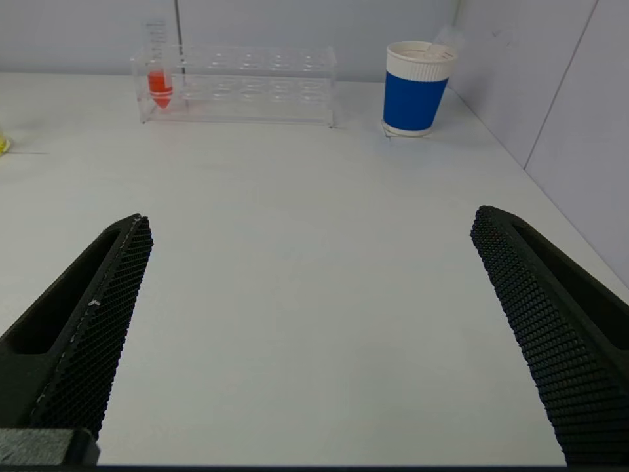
**Question:** For this image, determine the depth of the blue cup at [417, 88]. Give it in inches.
**Answer:** 18.9 in.

**Question:** Find the depth of the spot at [68, 135]. Give it in inches.
**Answer:** 18.5 in.

**Question:** Please identify which of the spot at [481, 432] and the spot at [52, 210] is nearest the camera.
**Answer:** The spot at [481, 432].

**Question:** What distance separates the spot at [427, 85] from the camera in inches?
**Answer:** 18.7 in.

**Question:** In this photo, does the spot at [439, 60] lie less than 9.9 in from the point the shot was taken from?
**Answer:** No.

